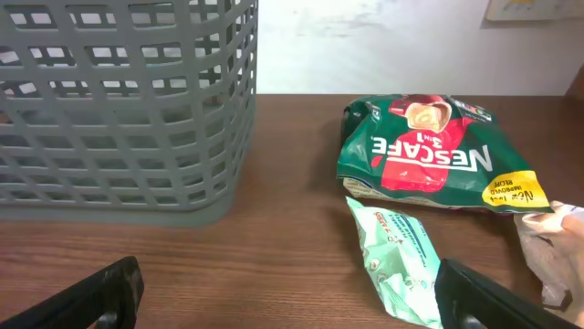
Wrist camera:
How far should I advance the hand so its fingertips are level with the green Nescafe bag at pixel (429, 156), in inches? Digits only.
8.8
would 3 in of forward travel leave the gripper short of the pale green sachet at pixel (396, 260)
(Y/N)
Y
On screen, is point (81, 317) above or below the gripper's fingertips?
below
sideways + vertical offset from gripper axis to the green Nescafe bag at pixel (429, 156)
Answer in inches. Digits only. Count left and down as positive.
-5.9, 2.2
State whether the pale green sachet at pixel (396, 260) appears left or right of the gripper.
right
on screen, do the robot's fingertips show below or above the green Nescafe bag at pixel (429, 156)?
below
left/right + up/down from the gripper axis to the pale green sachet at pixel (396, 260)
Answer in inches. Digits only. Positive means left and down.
-3.4, 4.1
